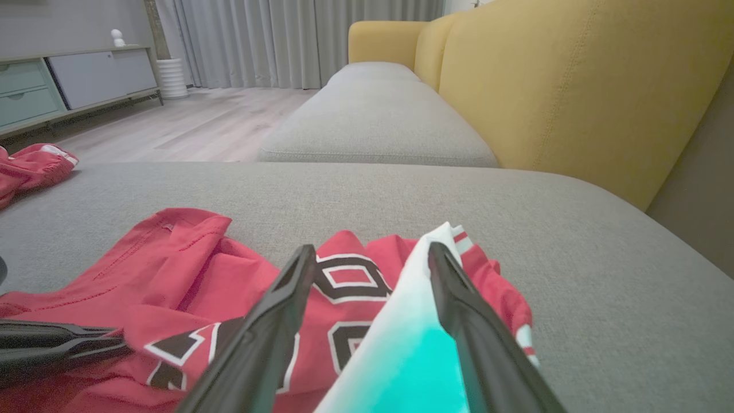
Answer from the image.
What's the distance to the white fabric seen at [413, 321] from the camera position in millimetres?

116 millimetres.

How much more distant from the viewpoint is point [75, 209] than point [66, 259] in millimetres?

69 millimetres.

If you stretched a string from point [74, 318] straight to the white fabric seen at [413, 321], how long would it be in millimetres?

220 millimetres.

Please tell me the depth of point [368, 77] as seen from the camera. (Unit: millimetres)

1478 millimetres.

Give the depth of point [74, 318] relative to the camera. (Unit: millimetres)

176 millimetres.

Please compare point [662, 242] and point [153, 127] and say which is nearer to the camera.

Point [662, 242].

